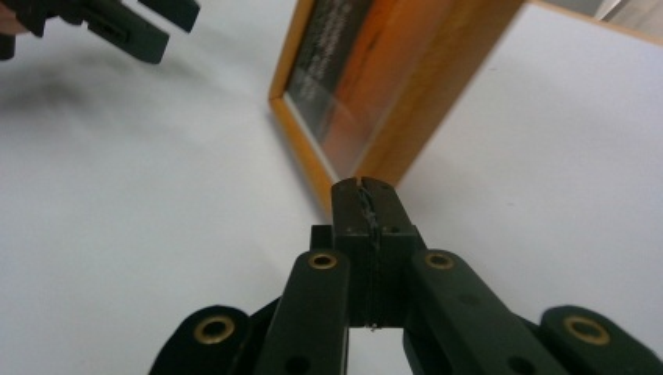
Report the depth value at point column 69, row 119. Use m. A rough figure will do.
0.25 m
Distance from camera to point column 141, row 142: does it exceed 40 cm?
No
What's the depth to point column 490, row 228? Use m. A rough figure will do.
0.18 m
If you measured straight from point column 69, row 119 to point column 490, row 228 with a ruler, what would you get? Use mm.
293 mm
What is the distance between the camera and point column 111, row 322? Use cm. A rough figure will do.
16 cm
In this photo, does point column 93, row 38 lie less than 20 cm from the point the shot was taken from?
No
